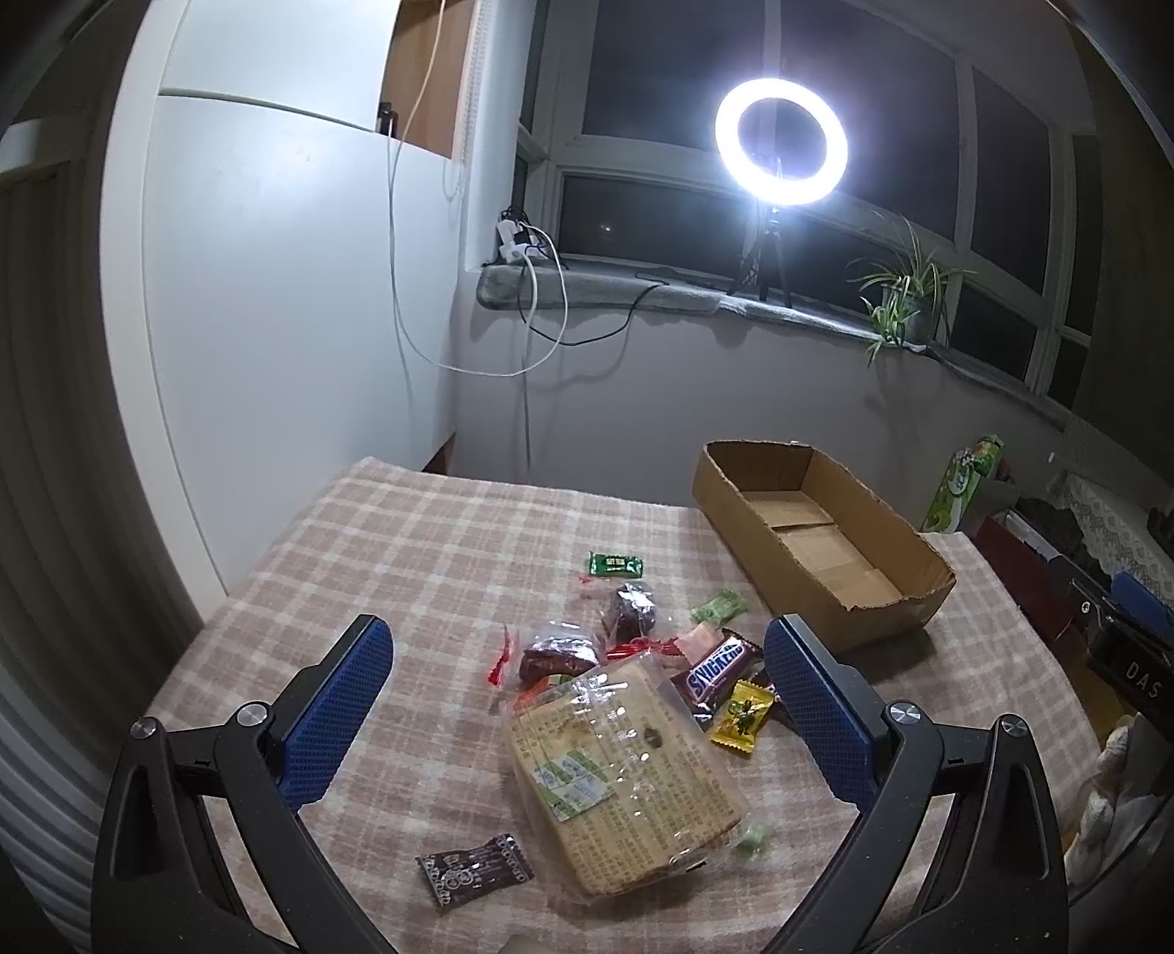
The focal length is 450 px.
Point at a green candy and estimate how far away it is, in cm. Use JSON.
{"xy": [617, 566], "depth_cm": 36.7}
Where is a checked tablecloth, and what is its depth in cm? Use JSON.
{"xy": [410, 558], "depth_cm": 35.2}
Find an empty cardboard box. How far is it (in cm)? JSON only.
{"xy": [822, 544], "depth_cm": 41.9}
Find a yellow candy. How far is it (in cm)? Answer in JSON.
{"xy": [742, 714], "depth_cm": 24.0}
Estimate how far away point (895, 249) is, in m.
1.16
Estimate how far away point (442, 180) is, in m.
0.56
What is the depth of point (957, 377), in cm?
68.7
